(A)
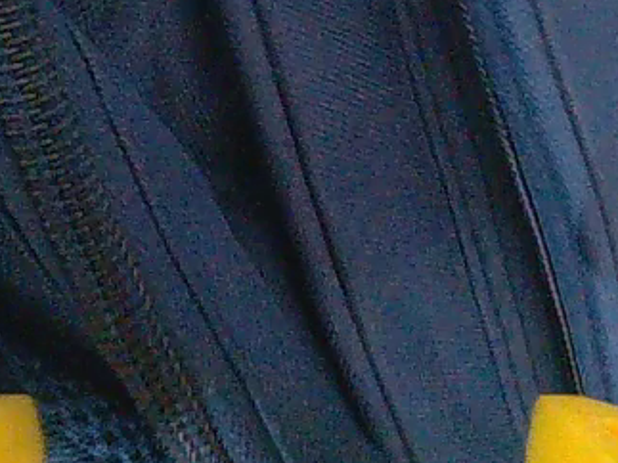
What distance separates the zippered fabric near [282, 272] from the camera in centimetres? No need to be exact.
I'd say 12 centimeters.
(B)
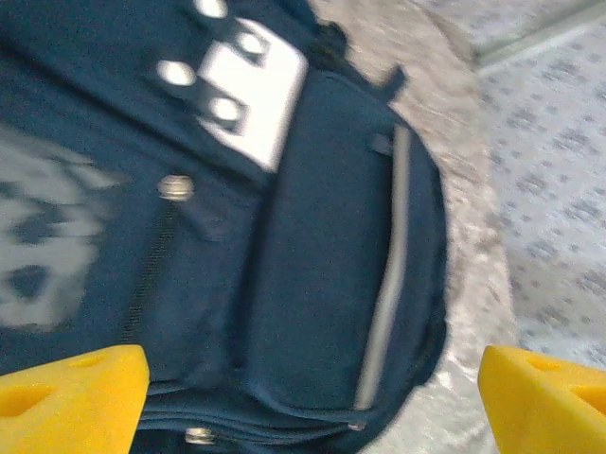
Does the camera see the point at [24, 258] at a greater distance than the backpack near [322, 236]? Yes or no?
No.
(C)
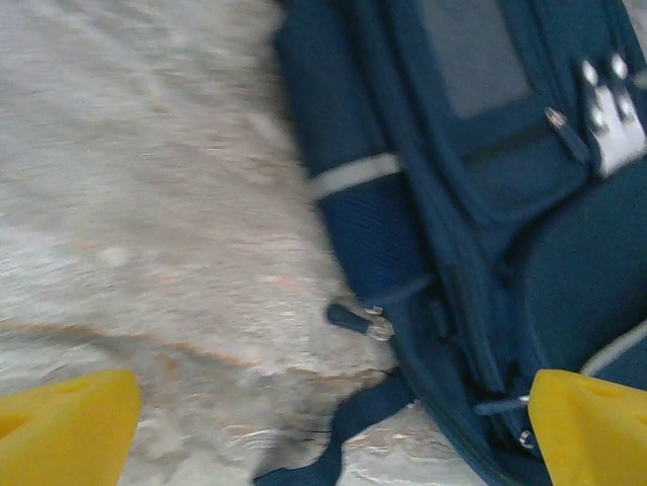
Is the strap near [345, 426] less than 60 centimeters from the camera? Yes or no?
Yes.
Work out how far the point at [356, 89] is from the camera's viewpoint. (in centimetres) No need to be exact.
It's roughly 21 centimeters from the lens.
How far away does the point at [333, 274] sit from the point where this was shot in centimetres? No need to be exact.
About 26 centimeters.
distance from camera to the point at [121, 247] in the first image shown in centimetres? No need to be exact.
The camera is 9 centimeters from the point at [121, 247] in the first image shown.
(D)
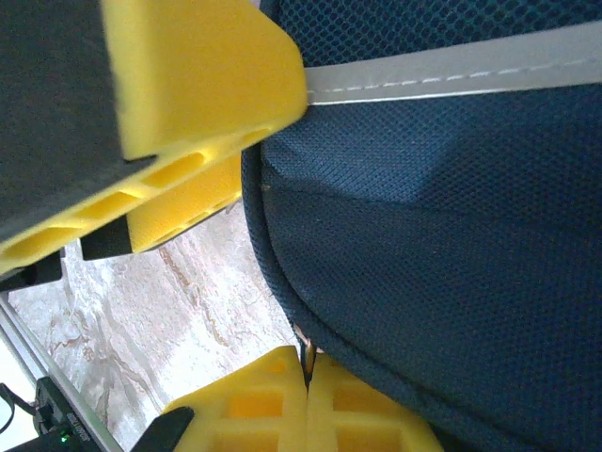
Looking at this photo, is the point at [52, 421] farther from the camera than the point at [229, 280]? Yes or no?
Yes.
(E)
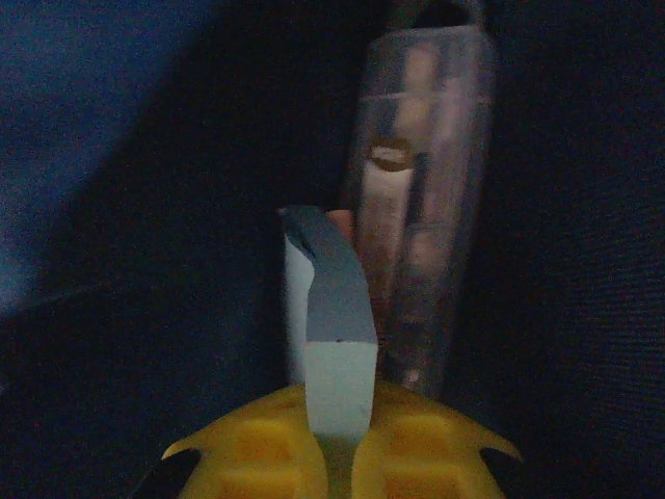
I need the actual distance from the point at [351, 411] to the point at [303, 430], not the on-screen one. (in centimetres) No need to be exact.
Straight line: 1 centimeter.
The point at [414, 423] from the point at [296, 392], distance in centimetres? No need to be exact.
That's roughly 3 centimeters.
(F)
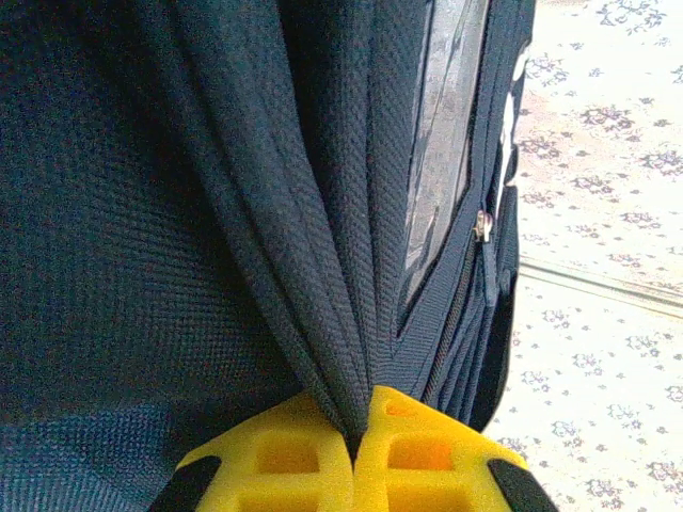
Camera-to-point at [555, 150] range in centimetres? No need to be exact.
Roughly 50 centimeters from the viewpoint.
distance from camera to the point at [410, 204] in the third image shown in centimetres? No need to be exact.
Roughly 22 centimeters.
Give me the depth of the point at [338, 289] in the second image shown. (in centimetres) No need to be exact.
It's about 26 centimeters away.
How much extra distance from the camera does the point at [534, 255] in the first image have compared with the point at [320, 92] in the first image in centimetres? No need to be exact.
I'd say 2 centimeters.
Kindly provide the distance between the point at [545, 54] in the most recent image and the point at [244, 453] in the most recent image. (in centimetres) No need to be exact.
Straight line: 45 centimeters.
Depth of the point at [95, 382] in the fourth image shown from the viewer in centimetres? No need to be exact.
It's roughly 37 centimeters from the lens.
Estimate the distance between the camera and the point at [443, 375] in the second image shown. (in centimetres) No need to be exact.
Approximately 47 centimeters.
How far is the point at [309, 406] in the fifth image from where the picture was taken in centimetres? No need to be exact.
The point at [309, 406] in the fifth image sits about 7 centimeters away.
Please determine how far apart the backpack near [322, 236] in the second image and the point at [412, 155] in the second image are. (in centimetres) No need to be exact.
It's about 13 centimeters.
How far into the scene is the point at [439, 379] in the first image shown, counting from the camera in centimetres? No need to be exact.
Its depth is about 13 centimeters.
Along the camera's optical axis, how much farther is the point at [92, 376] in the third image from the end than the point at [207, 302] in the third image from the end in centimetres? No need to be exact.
Close to 12 centimeters.
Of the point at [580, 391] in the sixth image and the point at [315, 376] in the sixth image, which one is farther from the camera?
My answer is the point at [580, 391] in the sixth image.
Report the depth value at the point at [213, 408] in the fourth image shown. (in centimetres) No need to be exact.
Roughly 6 centimeters.
